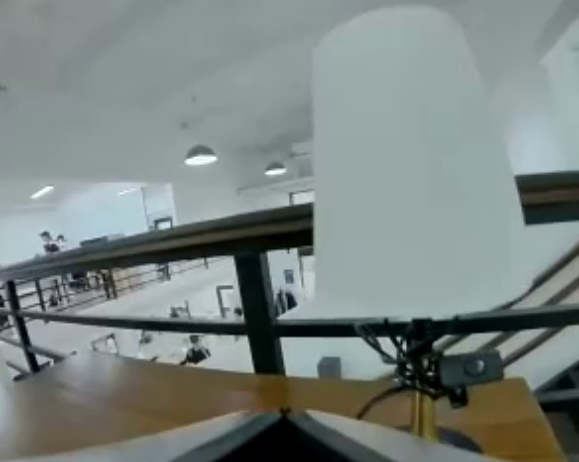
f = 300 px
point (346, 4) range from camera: 321.1 cm.
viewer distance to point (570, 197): 33.9 cm.
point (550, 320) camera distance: 37.4 cm.
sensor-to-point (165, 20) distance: 308.3 cm.
